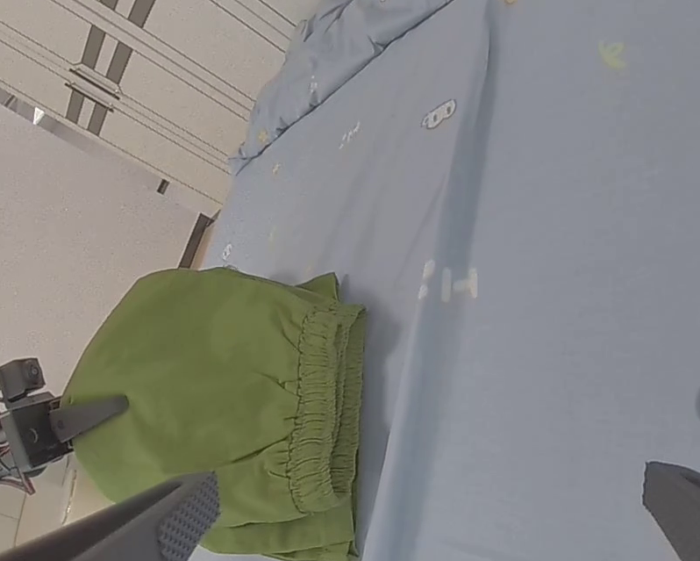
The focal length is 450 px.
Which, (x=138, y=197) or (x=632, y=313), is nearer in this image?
(x=632, y=313)

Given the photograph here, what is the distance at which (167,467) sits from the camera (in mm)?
322

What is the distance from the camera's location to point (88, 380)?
37.9 cm

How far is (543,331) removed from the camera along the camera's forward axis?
266 mm

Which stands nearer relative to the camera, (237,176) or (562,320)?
(562,320)

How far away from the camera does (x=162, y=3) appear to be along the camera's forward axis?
1.33m

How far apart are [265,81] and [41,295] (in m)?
2.52

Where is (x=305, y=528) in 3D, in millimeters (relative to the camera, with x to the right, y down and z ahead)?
(-37, 187, 326)

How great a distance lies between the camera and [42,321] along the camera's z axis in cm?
297.6

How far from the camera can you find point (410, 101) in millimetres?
560

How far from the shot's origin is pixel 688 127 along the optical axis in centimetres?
22.8

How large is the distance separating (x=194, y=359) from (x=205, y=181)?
80.74 inches

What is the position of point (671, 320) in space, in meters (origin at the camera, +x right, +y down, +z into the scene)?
(0.165, 0.022, 0.200)

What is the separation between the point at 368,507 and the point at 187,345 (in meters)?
0.20

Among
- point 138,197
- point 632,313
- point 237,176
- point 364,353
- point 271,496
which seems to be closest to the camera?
point 632,313

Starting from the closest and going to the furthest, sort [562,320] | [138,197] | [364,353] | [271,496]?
[562,320], [271,496], [364,353], [138,197]

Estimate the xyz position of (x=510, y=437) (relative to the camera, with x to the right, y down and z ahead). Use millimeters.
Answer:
(94, 95, 254)

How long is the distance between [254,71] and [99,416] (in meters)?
1.48

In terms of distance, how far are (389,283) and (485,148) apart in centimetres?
15.2

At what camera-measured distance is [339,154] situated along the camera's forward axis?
68.2cm

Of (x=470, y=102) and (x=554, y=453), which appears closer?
(x=554, y=453)

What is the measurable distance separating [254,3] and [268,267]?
3.391ft

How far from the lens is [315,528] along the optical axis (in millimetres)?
324
